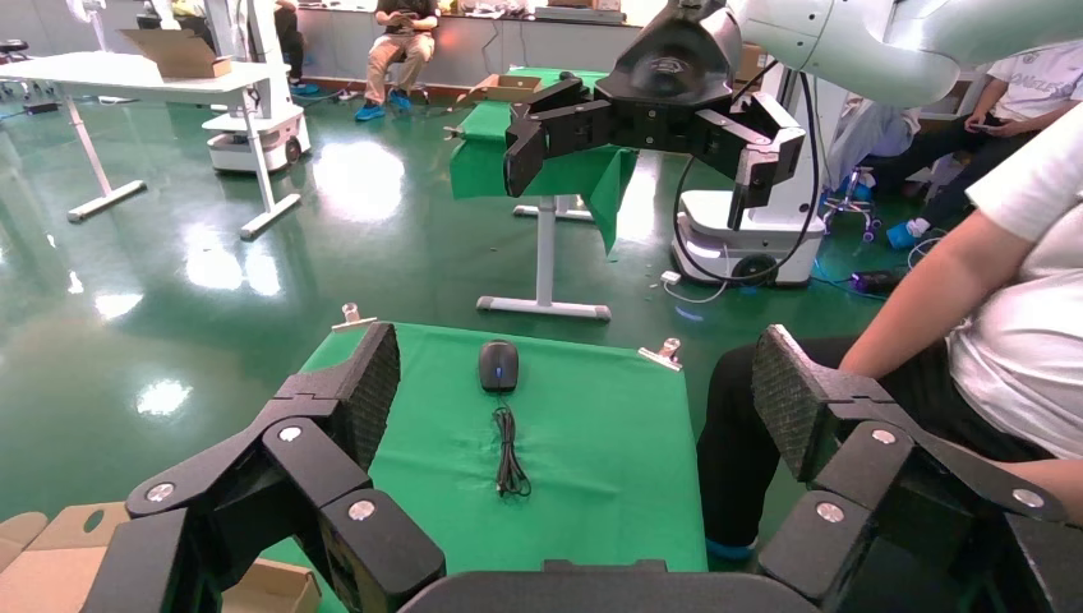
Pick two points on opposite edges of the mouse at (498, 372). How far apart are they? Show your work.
Real size ≈ 8.2 cm
Edge pixels: (498, 340), (498, 391)
Size in pixels = 391 − 340 = 51 px
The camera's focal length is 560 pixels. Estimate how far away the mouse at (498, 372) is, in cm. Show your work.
Depth = focal length × real size ÷ size in pixels = 560 × 8.2 ÷ 51 = 90.0 cm
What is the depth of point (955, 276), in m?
0.63
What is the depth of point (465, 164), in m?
1.86
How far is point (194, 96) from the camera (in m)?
2.43
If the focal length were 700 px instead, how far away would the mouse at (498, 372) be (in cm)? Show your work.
Depth = focal length × real size ÷ size in pixels = 700 × 8.2 ÷ 51 = 112.5 cm
